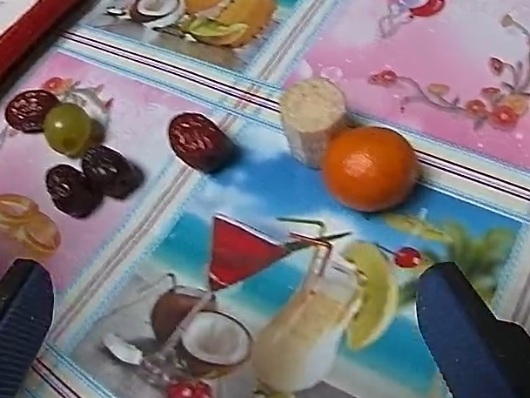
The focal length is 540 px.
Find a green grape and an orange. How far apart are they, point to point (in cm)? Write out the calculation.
Green grape: at (65, 125), depth ≈ 24.4 cm
Orange: at (370, 165), depth ≈ 18.0 cm
Gap across the image ≈ 12.7 cm
Depth gap = 24.4 − 18.0 = 6.4 cm
Total distance = √(gap across the image² + depth gap²) = √(12.7² + 6.4²) = 14.2 cm
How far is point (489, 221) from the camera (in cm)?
18.0
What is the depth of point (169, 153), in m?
0.240
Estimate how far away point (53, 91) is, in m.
0.291
